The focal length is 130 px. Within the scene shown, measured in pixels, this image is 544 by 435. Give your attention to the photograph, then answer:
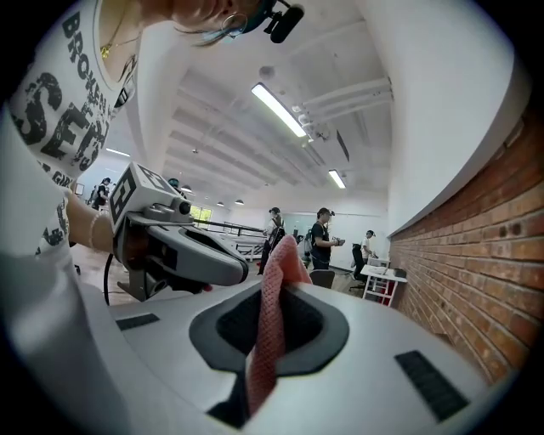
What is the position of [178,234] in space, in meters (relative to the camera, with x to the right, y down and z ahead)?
(-0.094, 0.019, 0.109)

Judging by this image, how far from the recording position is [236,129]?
2758 millimetres

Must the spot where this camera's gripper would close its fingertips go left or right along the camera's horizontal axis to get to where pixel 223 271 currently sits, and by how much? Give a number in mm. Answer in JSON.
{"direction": "left", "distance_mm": 34}

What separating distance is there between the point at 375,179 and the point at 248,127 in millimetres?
3928

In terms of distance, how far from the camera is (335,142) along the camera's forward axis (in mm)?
2017

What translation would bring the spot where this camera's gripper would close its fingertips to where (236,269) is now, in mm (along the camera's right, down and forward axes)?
(-24, -8, -8)

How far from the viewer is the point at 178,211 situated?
0.140 metres

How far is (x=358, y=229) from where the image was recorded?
4170 millimetres

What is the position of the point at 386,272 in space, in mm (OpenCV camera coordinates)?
(1594, 817, 1400)

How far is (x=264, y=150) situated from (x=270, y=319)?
4.054 m

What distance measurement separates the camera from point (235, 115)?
90.28 inches

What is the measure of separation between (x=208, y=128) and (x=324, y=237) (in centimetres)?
371.4

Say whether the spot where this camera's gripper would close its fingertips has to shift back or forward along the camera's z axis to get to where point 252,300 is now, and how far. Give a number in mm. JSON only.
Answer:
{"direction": "back", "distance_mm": 32}

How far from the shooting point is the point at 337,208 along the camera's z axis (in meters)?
4.768

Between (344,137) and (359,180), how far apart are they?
2107mm

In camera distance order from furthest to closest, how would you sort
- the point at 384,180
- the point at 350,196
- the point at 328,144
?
the point at 350,196
the point at 384,180
the point at 328,144

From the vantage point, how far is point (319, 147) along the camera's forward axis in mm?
2306

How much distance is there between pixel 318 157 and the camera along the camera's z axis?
2.617m

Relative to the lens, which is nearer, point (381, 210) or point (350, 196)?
point (381, 210)

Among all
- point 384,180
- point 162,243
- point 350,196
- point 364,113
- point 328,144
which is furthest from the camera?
point 350,196

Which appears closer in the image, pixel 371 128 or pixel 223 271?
pixel 223 271

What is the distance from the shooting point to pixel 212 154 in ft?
12.144

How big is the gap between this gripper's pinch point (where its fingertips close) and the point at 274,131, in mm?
3264

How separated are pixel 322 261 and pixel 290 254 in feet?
7.062

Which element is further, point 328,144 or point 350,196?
point 350,196

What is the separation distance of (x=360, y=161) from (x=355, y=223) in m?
2.379

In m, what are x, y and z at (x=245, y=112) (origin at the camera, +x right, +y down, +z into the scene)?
(-0.608, -2.114, 2.188)
